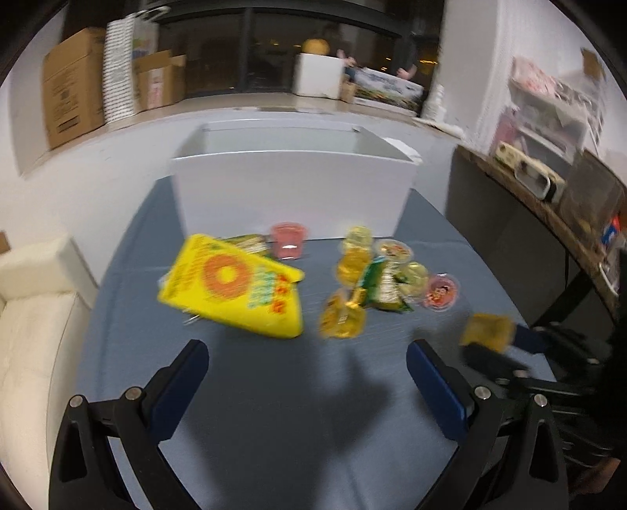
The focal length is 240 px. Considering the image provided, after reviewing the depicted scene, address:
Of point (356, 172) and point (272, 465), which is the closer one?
point (272, 465)

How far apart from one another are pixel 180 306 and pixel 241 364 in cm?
7.1

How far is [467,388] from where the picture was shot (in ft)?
0.217

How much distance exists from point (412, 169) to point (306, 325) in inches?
8.81

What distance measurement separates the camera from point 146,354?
0.576ft

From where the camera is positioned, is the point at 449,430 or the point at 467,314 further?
the point at 467,314

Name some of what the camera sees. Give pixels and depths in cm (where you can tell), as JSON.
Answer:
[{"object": "dark wooden counter", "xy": [549, 212]}, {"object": "white box", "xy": [290, 192], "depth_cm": 25.6}]

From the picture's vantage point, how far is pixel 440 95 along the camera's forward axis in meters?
0.630

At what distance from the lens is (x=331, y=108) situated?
1.709ft

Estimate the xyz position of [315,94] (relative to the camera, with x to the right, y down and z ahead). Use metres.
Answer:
(0.025, -0.662, 0.726)

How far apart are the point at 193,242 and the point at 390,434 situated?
25.3 cm

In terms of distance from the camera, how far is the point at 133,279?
0.764 feet

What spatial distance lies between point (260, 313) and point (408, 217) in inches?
12.59

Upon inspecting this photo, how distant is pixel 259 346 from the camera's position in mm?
202

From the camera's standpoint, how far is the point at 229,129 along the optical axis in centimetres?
35.3

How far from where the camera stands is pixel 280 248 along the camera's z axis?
0.276 m

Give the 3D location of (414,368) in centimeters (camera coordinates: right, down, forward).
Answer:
(5.0, 4.6, 10.0)
